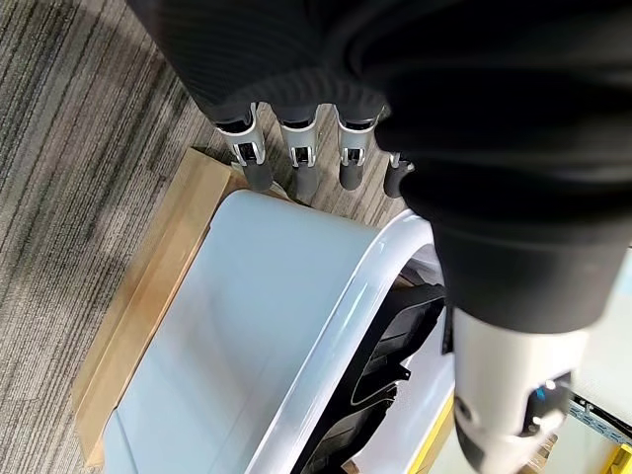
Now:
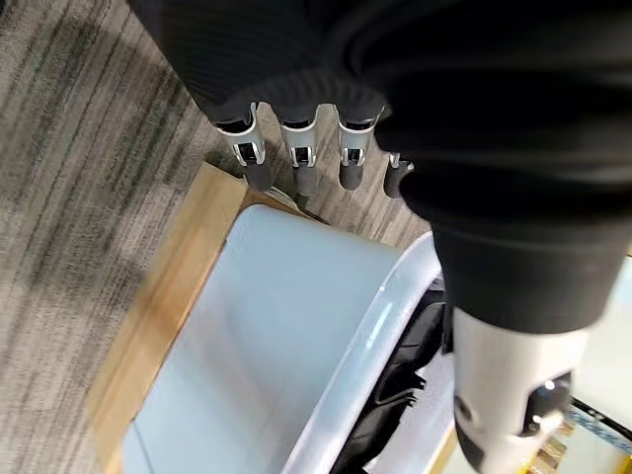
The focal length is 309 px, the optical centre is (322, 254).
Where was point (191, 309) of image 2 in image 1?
[174, 297]
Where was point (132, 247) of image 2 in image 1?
[116, 235]
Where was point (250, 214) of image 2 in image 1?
[234, 199]
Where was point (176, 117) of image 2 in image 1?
[159, 100]
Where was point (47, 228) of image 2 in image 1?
[27, 214]
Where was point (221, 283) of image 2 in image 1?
[204, 270]
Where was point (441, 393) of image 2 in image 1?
[430, 383]
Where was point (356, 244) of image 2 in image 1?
[336, 225]
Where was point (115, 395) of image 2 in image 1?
[98, 385]
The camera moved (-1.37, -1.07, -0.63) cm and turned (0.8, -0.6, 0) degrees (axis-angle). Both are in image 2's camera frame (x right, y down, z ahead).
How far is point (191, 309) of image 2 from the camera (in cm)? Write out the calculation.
Same point in image 1: (174, 297)
Lens distortion: small
Corrected for the turn = (174, 297) rotated by (-0.8, 0.6, 0) degrees = (178, 301)
Shift in x = 178 − 191 = -13 px
Pixels from centre = 178 − 322 = -144 px
Depth = (focal length × move right − pixels from centre × move ahead) ÷ shift = (309 × (-1.37) − (-144) × (-0.63)) ÷ (-13) = (-423.33 − 90.72) ÷ (-13) = -514.05 ÷ (-13) = 39.5 cm
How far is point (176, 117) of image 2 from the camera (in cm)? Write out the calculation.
Same point in image 1: (159, 100)
Lens distortion: small
Corrected for the turn = (159, 100) rotated by (-0.8, 0.6, 0) degrees = (164, 106)
Shift in x = 164 − 176 = -12 px
Pixels from centre = 164 − 322 = -158 px
Depth = (focal length × move right − pixels from centre × move ahead) ÷ shift = (309 × (-1.37) − (-158) × (-0.63)) ÷ (-12) = (-423.33 − 99.54) ÷ (-12) = -522.87 ÷ (-12) = 43.6 cm
